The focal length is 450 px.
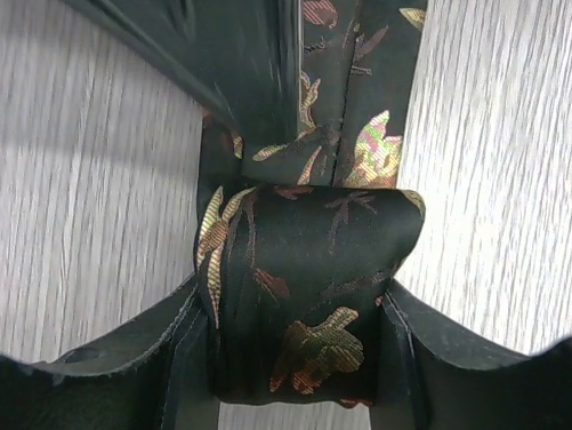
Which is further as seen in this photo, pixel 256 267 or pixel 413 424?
pixel 256 267

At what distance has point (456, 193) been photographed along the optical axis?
15.8 centimetres

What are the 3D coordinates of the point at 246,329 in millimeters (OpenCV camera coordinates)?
(-10, 29, 114)

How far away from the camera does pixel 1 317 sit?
164 mm

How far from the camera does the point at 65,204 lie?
0.16 m

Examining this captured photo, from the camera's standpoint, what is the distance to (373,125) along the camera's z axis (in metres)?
0.15

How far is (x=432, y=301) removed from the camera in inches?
6.23

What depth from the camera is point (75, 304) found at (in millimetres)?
163

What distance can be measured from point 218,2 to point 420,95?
93 mm

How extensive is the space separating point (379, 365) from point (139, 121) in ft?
0.38

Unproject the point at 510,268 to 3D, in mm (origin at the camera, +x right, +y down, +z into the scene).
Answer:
(81, 19, 157)

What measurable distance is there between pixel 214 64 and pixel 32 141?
0.331ft

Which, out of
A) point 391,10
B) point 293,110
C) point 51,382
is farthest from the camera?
point 391,10

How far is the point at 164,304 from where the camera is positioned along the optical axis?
104 millimetres

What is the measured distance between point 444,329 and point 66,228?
135 mm

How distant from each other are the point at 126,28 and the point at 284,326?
76 millimetres

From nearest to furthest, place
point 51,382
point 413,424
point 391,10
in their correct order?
point 51,382 → point 413,424 → point 391,10

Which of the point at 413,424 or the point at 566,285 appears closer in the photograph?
the point at 413,424

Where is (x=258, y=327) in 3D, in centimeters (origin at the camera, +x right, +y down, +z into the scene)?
(-0.7, 2.9, 11.4)

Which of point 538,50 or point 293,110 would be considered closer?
point 293,110

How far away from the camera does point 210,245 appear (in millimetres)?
116

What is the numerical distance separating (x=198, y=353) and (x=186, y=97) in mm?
97

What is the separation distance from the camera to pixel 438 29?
157 mm
